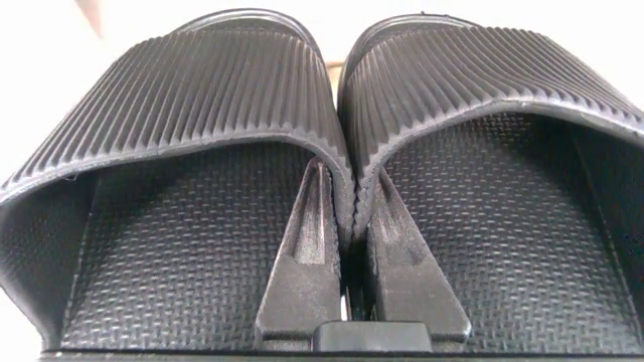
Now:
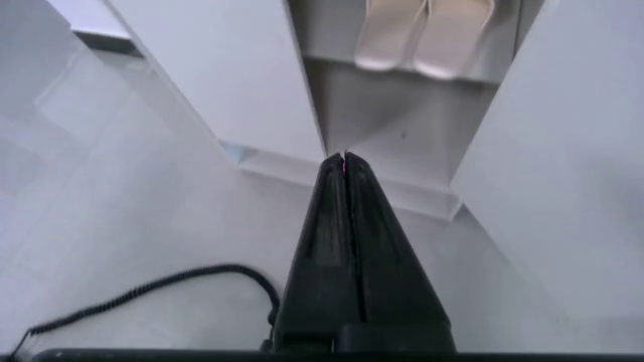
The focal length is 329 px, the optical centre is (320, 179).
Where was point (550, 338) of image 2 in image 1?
out of view
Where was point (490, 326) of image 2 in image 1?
out of view
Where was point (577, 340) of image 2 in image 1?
out of view
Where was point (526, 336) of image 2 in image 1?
out of view
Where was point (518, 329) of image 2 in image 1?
out of view
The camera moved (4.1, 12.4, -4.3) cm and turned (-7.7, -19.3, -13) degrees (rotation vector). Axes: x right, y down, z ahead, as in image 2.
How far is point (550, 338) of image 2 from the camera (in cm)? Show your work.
In image 1: out of view, so can't triangulate
Depth by eye ≈ 55.3 cm
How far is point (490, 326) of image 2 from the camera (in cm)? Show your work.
In image 1: out of view, so can't triangulate
Depth by eye ≈ 57.6 cm
